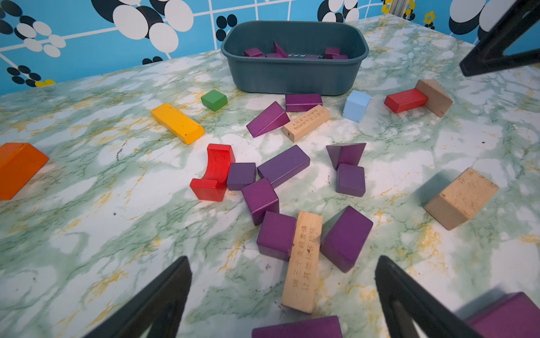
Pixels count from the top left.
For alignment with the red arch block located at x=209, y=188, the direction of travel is left.
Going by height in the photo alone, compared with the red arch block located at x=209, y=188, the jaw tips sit lower.
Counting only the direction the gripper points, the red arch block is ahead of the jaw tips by 9.9 centimeters.
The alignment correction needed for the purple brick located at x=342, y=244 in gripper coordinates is 5.6 centimeters right and 5.1 centimeters down.
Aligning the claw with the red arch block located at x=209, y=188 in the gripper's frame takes 7.2 centimeters left and 2.6 centimeters down.
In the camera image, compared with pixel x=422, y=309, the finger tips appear higher.
